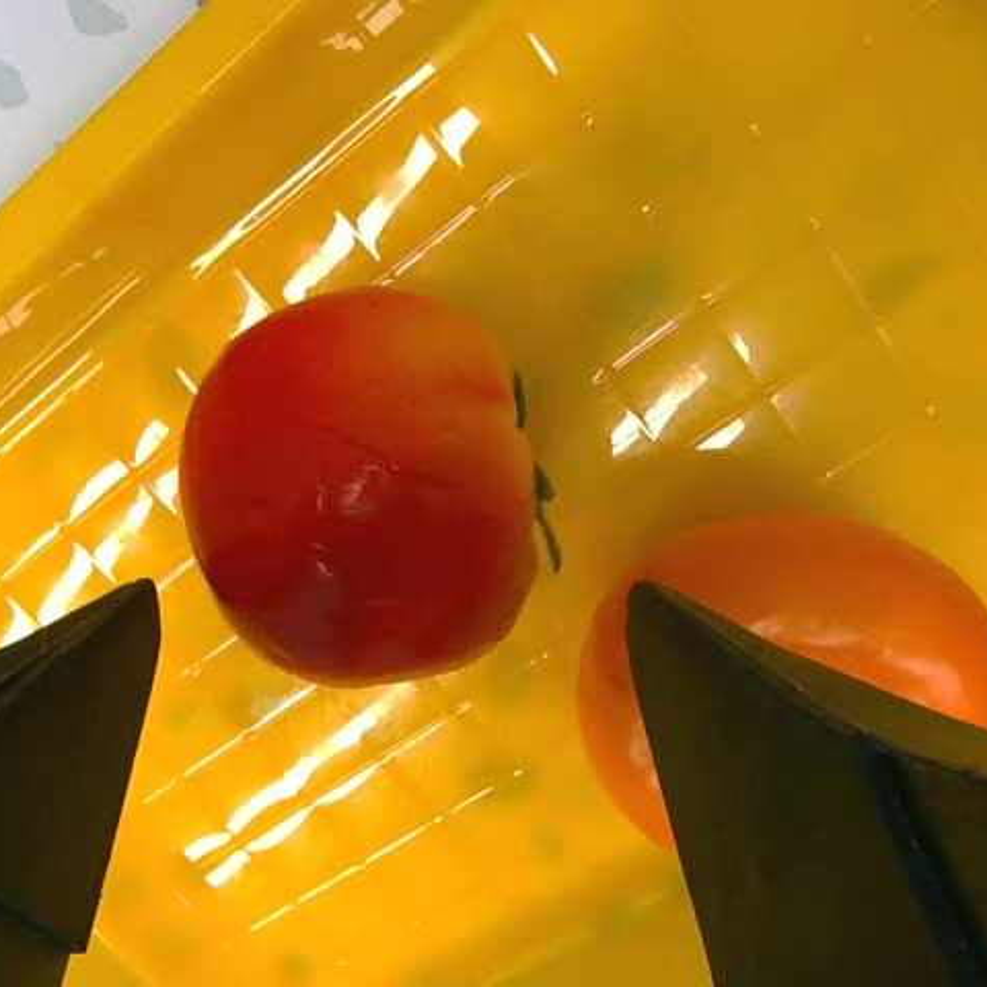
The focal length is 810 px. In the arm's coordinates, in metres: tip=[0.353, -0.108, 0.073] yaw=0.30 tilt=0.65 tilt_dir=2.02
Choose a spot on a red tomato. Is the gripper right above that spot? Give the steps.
Red tomato: pixel (356, 510)
Where the gripper would land: (391, 603)
Error right in the picture ≈ -0.004 m
Error up in the picture ≈ 0.021 m
Picture right, in the arm's axes = (cos(yaw), sin(yaw)) = (cos(0.30), sin(0.30)) = (0.955, 0.296)
Picture up, in the arm's axes = (-sin(yaw), cos(yaw)) = (-0.296, 0.955)
Move = error right × picture right + error up × picture up = -0.004 × (0.955, 0.296) + 0.021 × (-0.296, 0.955) = (-0.010, 0.019) m
Goal = tip + move = (0.353, -0.108) + (-0.010, 0.019) = (0.343, -0.089) m
Length of the move = √((-0.010)² + 0.019²) = 0.021 m
Lined up (within 0.02 m)? 0.021 ≥ 0.02, so no
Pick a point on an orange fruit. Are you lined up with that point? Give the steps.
Orange fruit: pixel (856, 597)
Where the gripper would land: (391, 603)
Error right in the picture ≈ 0.086 m
Error up in the picture ≈ 0.001 m
Picture right, in the arm's axes = (cos(yaw), sin(yaw)) = (cos(0.30), sin(0.30)) = (0.955, 0.296)
Picture up, in the arm's axes = (-sin(yaw), cos(yaw)) = (-0.296, 0.955)
Move = error right × picture right + error up × picture up = 0.086 × (0.955, 0.296) + 0.001 × (-0.296, 0.955) = (0.082, 0.026) m
Goal = tip + move = (0.353, -0.108) + (0.082, 0.026) = (0.435, -0.082) m
Length of the move = √(0.082² + 0.026²) = 0.086 m
Lined up (within 0.02 m)? 0.086 ≥ 0.02, so no
